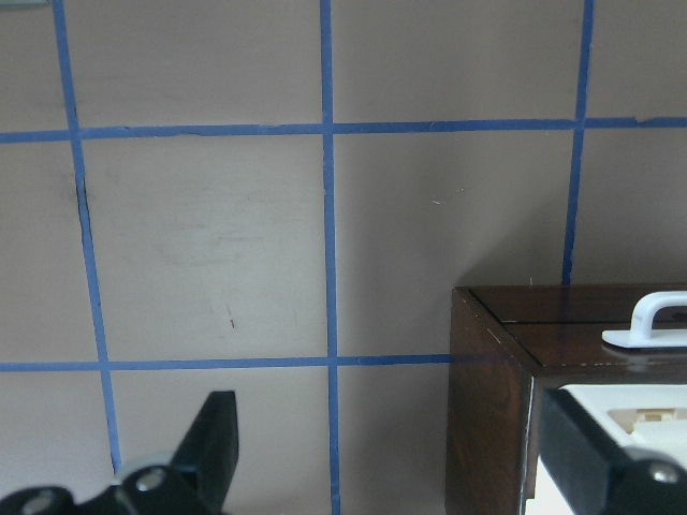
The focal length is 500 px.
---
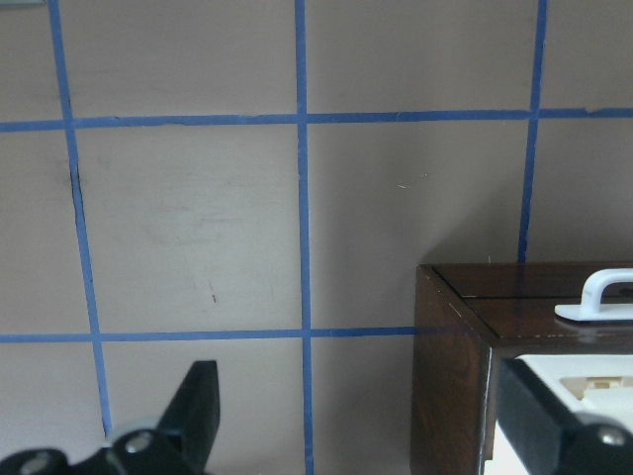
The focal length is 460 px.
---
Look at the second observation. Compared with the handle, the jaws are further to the left in the image.
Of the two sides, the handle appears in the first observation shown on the right.
